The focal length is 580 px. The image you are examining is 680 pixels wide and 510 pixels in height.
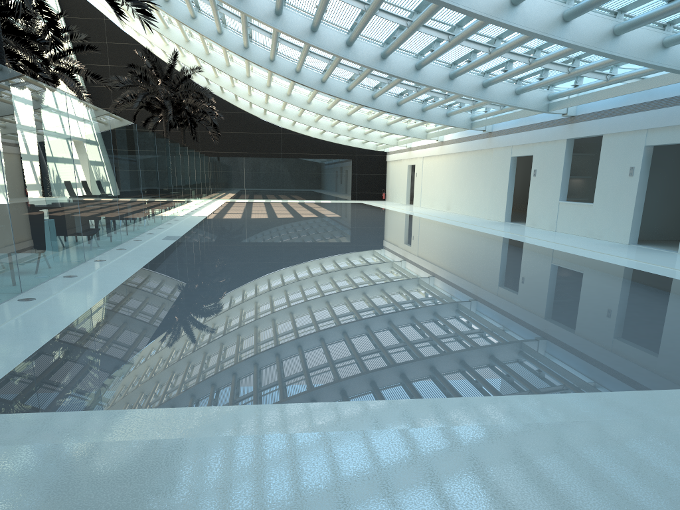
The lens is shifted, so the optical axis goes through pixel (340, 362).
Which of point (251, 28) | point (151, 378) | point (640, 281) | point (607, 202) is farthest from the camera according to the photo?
point (251, 28)

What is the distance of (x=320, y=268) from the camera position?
9911 millimetres

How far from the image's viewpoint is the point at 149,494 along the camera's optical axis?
2.72m

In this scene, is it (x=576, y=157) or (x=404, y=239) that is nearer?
(x=404, y=239)

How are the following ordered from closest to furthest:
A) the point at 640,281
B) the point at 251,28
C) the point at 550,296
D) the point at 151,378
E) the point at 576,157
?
1. the point at 151,378
2. the point at 550,296
3. the point at 640,281
4. the point at 251,28
5. the point at 576,157

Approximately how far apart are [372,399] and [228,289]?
4.42m

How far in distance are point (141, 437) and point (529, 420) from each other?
2373mm

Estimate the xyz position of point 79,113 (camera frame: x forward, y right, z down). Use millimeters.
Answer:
(9786, -4406, -4218)

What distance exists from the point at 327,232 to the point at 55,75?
1130 cm

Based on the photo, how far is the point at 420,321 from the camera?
6.31 m

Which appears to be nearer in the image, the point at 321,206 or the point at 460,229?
the point at 460,229

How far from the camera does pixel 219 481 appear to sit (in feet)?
9.32

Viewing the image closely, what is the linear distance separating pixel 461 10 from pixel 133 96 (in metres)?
20.0

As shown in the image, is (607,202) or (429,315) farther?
(607,202)

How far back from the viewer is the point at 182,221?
63.7 feet

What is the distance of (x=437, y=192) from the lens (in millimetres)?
29018

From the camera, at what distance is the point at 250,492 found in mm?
2750

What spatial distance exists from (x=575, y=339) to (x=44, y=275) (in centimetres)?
686

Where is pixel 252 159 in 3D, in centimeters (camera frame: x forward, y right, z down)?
(3741, -569, -1316)

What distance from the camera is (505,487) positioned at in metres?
2.83

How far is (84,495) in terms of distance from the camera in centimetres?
270

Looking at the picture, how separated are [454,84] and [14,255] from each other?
498 inches

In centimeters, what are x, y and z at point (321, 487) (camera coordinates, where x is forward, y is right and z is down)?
(280, -9, 60)
